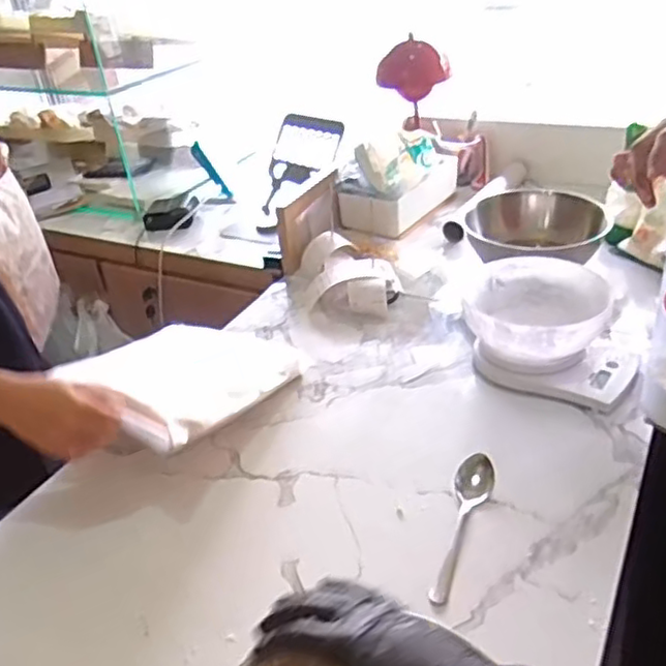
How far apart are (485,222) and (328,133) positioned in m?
0.391

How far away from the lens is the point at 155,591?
64.8cm

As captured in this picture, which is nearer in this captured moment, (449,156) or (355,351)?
(355,351)

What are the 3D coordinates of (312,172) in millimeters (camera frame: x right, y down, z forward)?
(-37, -293, 1249)

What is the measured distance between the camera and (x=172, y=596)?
0.642 m

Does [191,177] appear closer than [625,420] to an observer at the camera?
No

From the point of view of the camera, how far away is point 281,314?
1.038 meters

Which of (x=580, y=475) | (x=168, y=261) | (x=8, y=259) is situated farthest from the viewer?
(x=168, y=261)

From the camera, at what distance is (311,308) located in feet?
3.428

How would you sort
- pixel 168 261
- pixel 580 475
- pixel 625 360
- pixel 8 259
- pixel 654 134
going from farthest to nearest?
pixel 168 261
pixel 8 259
pixel 625 360
pixel 580 475
pixel 654 134

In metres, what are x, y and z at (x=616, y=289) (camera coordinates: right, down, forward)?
(0.463, -0.072, 1.118)

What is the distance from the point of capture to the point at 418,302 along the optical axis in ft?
3.346

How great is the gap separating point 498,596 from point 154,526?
35.6 centimetres

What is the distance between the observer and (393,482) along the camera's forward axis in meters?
0.728

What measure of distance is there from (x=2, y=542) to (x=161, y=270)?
0.641 m

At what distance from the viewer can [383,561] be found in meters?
0.642

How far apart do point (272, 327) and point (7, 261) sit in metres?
0.413

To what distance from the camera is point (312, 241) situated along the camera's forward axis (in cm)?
111.2

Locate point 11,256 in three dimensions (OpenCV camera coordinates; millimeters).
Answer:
(-487, -115, 1039)

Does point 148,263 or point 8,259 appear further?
point 148,263

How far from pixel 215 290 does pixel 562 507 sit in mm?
781

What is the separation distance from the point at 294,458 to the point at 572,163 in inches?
34.11

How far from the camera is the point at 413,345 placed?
93.9 cm
